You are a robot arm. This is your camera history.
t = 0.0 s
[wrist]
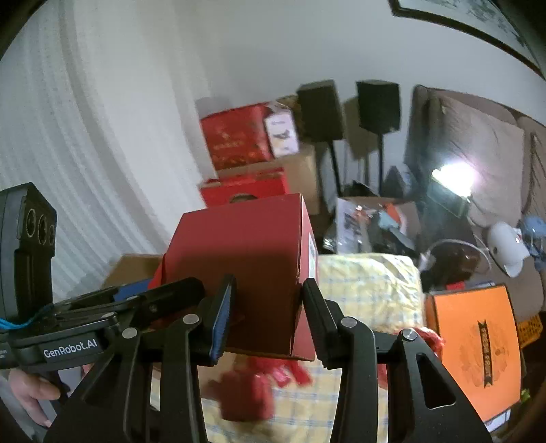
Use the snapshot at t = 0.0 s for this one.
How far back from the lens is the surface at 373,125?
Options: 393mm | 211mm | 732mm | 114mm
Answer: 732mm
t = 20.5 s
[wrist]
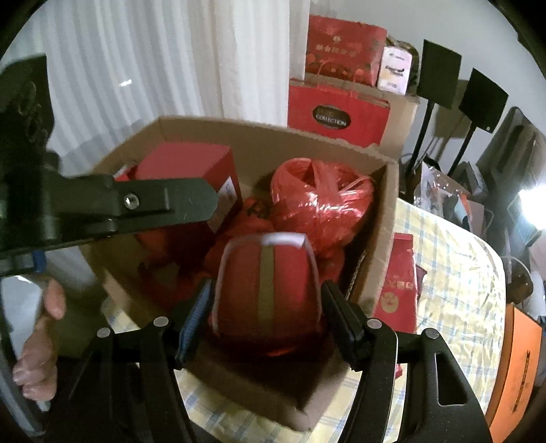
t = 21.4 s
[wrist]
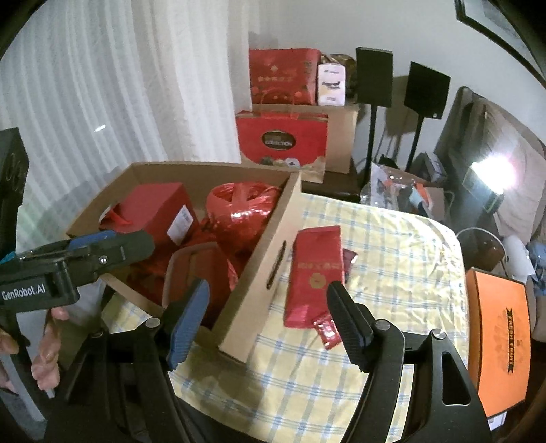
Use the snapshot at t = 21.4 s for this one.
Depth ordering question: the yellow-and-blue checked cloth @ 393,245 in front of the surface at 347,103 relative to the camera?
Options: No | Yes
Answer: Yes
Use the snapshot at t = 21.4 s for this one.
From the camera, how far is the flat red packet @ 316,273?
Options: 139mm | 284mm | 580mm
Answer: 284mm
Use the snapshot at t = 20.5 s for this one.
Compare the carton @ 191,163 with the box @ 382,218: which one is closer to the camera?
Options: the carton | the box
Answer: the box
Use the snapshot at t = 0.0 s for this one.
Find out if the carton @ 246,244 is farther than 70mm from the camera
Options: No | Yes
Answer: Yes
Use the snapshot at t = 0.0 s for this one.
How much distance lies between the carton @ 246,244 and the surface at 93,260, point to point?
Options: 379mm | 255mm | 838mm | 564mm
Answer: 564mm
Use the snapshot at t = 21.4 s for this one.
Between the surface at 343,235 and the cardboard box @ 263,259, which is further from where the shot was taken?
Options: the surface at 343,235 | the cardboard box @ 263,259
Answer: the surface at 343,235
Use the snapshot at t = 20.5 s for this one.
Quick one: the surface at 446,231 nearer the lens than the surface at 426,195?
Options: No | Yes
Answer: Yes
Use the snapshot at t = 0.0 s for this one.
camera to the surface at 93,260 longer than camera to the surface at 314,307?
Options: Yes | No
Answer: Yes
